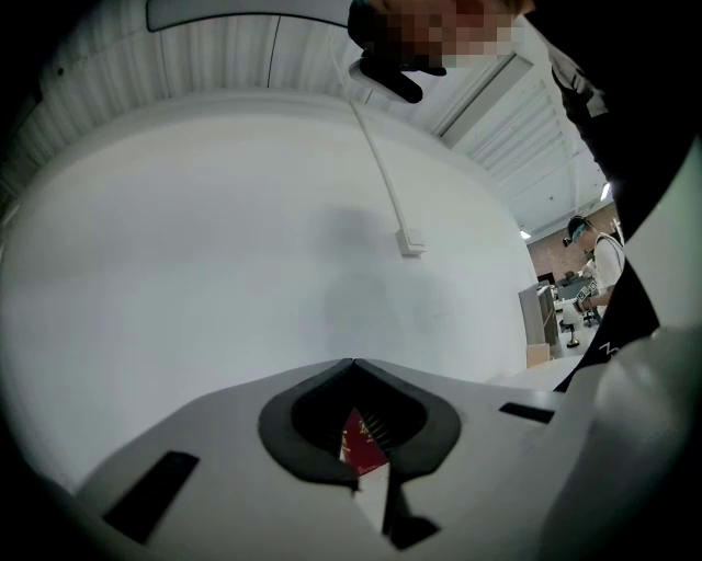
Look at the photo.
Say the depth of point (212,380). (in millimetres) 248 mm
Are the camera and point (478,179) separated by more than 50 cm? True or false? true
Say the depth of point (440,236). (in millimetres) 612 mm
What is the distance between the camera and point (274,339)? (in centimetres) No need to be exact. 32 cm
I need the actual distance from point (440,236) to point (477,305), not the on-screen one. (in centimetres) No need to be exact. 34 cm
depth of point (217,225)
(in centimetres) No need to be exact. 33 cm
